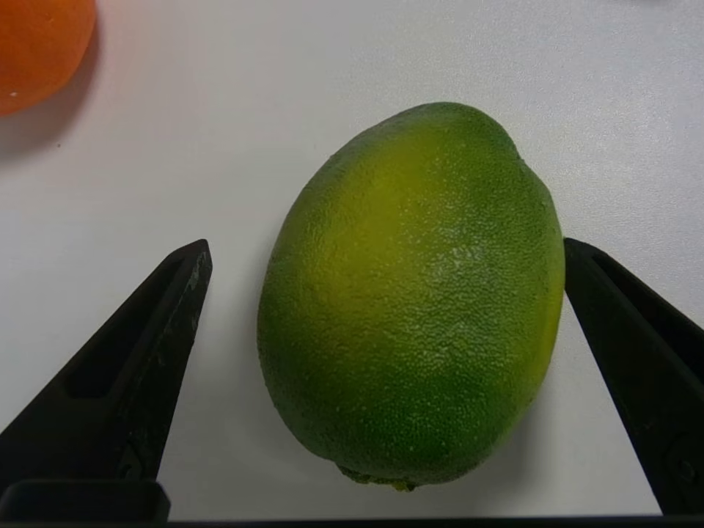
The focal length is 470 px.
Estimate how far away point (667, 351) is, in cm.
8.2
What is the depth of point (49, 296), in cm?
15.8
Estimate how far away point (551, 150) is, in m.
0.139
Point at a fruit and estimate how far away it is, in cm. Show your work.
Location: (412, 292)
Endpoints: (269, 260), (556, 327)
Apparent span = sqrt((556 - 269)**2 + (327 - 260)**2) = 295 px
Actual span ~ 5.5 cm
Depth = focal length * actual span / apparent span = 470 * 5.5 / 295 = 8.8 cm
